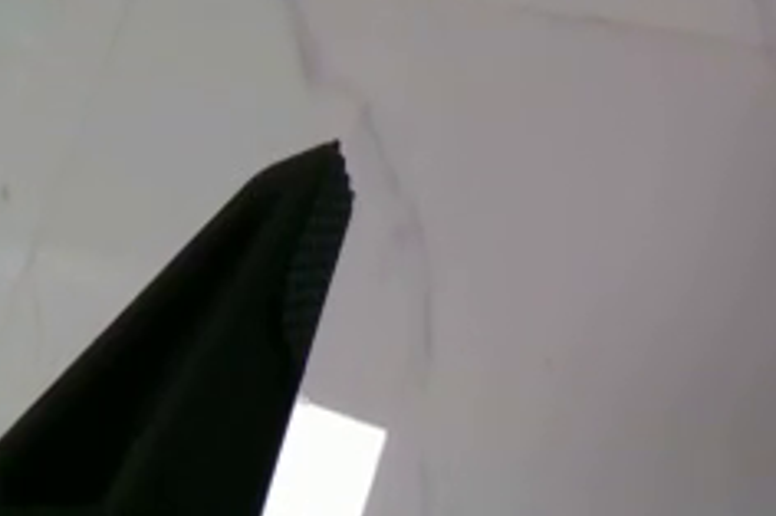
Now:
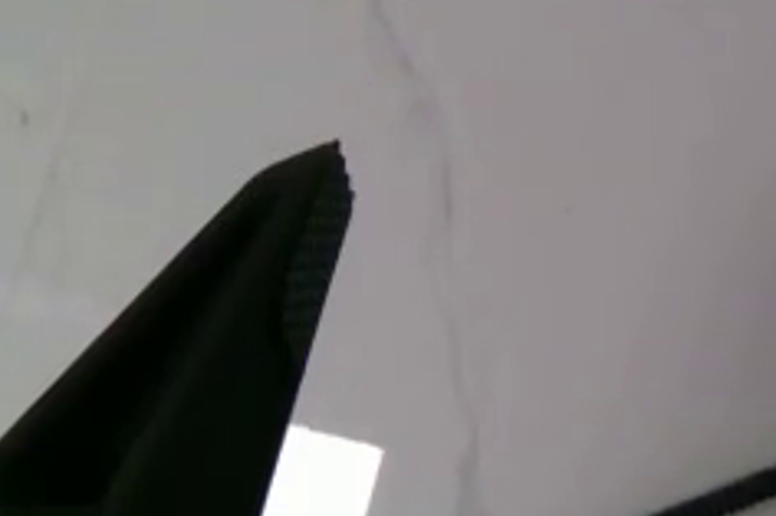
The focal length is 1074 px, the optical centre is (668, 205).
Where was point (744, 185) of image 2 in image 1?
[733, 356]
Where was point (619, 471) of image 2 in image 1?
out of view
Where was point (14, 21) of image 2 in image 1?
out of view
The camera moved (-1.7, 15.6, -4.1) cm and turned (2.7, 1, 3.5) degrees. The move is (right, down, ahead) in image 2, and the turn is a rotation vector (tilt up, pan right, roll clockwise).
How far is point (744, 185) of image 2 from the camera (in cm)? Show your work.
In image 1: (733, 356)
Lens distortion: small
With the camera's turn undone = (733, 356) rotated by (-2.7, -1, -3.5) degrees = (725, 404)
Shift in y = 404 - 185 = 219 px
Pixels from centre = 404 - 205 = 199 px
Depth = (focal length * move down - pixels from centre * move ahead) / shift = (1074 * 15.6 - 199 * (-4.1)) / 219 = (16754.4 - (-815.9)) / 219 = 17570.3 / 219 = 80.2 cm
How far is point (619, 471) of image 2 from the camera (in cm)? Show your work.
In image 1: out of view, so can't triangulate
Depth: about 77.3 cm
